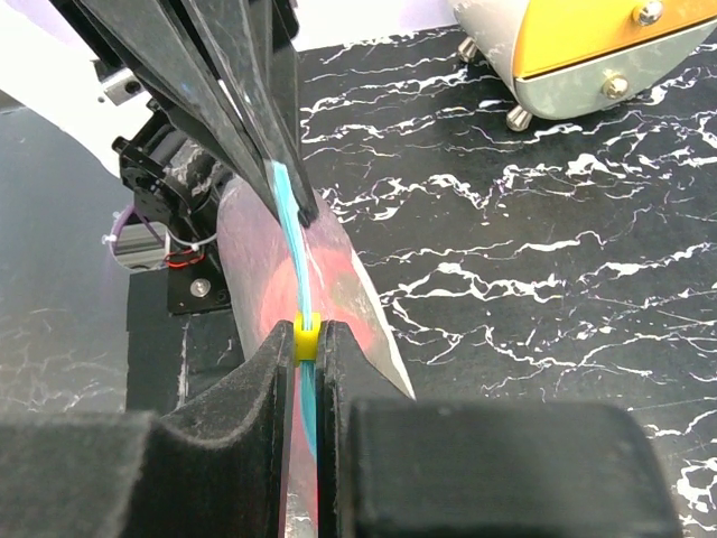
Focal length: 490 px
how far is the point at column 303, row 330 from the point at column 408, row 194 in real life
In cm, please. About 40.1cm apart.
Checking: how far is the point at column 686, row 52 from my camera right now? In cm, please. That's 50.2cm.
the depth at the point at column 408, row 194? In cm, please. Roughly 51.9cm from the viewpoint.
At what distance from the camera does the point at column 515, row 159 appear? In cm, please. About 53.2cm.
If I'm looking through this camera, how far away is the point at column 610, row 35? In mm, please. 447mm, roughly.
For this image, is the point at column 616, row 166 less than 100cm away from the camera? Yes
